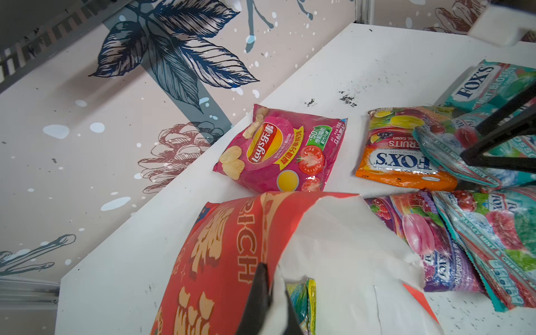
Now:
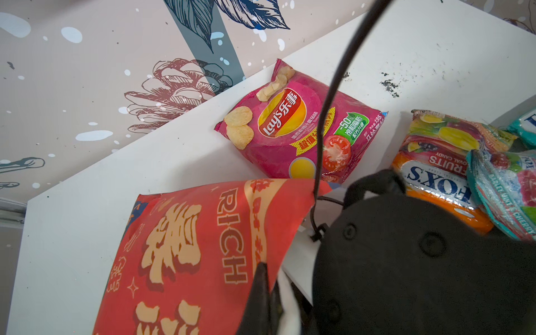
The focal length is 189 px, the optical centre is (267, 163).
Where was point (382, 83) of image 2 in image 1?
[341, 99]
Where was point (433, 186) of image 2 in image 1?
[398, 164]
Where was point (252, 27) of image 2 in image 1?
[230, 87]
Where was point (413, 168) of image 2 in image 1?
[378, 155]
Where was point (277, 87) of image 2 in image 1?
[257, 124]
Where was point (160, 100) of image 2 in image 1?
[167, 161]
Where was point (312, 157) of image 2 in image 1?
[293, 168]
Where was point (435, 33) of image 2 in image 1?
[372, 52]
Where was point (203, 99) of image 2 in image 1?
[202, 151]
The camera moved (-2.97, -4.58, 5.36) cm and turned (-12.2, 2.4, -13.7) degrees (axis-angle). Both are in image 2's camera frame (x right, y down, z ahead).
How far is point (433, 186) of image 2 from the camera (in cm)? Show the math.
Same point in image 1: (398, 164)
Lens distortion: small
Corrected for the turn = (398, 164) rotated by (12.2, -2.4, 13.7) degrees = (388, 154)
Parallax in x = 388 - 433 = -45 px
Pixels from centre = 388 - 267 = 121 px
Depth = (focal length · move right - pixels from centre · move ahead) / parallax = (189 · (-2.97) - 121 · 5.36) / (-45) = (-561.33 - 648.56) / (-45) = -1209.89 / (-45) = 26.9 cm
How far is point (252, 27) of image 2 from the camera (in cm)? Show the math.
Same point in image 1: (230, 87)
Lens distortion: small, but non-square pixels can throw off triangulation
Depth ≈ 41.4 cm
